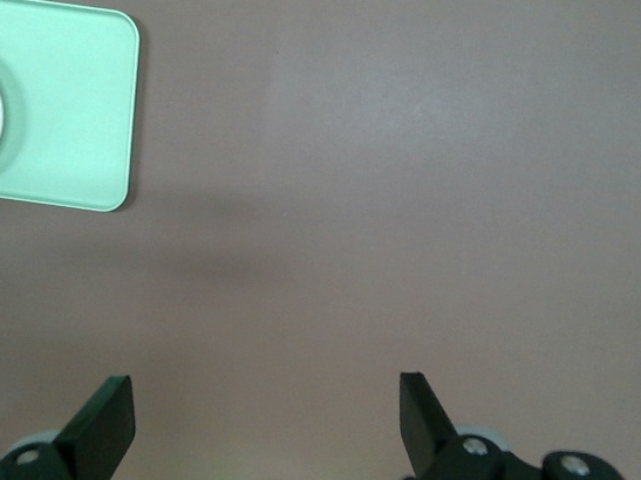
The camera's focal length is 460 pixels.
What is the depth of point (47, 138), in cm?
61.3
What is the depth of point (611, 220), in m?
0.615
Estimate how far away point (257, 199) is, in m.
0.622
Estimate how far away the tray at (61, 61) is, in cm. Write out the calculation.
Actual span ≈ 26.6 cm
Edges: (9, 197), (35, 0)
Apparent span = √((35 - 9)² + (197 - 0)²) = 199 px
Distance from the camera = focal length × actual span / apparent span = 460 × 26.6 / 199 = 61.5 cm
